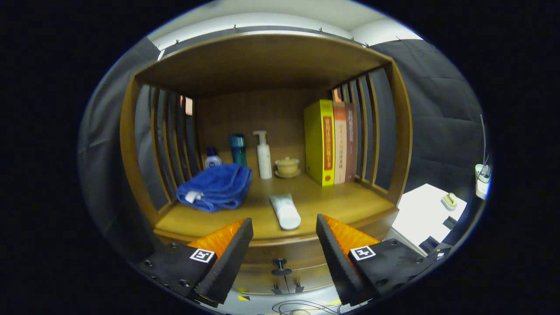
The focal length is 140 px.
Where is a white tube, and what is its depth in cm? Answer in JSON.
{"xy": [285, 211], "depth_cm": 24.5}
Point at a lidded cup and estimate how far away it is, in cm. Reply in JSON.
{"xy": [287, 166], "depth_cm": 47.5}
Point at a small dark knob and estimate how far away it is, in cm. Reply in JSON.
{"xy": [280, 264], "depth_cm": 22.2}
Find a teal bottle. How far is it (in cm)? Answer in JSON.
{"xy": [238, 148], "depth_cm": 47.5}
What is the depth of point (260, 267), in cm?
22.6
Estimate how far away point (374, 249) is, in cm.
6.3
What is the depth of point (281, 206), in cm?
26.8
